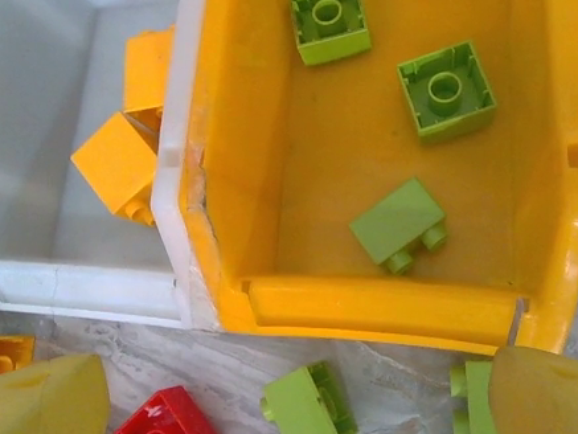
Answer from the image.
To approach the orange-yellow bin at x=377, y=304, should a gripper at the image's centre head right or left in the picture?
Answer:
right
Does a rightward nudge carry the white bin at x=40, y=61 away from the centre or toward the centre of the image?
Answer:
toward the centre
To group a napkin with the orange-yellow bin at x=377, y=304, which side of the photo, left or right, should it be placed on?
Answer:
right
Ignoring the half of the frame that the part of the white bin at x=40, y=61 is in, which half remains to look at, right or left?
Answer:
right
